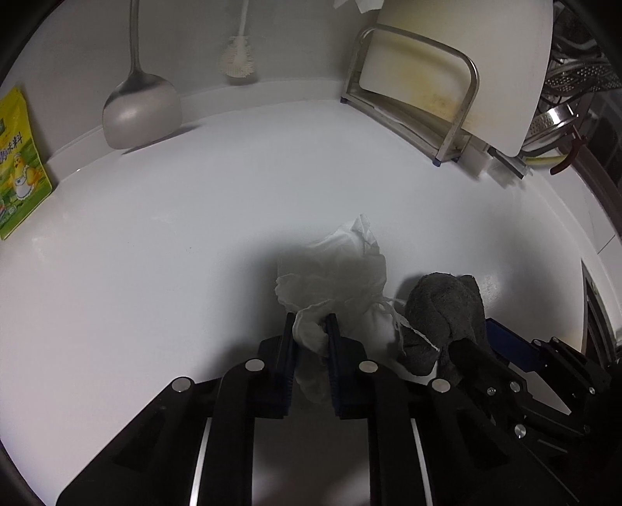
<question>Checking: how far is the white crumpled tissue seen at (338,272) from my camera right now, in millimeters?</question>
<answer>139 mm</answer>
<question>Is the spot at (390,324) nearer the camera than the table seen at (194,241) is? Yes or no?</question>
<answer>Yes</answer>
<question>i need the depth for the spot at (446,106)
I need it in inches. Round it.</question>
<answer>9 in</answer>
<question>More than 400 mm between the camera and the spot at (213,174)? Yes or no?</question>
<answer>No</answer>
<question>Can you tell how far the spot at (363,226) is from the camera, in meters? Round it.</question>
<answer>0.16 m</answer>
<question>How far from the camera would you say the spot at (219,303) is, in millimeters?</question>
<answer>134 mm</answer>
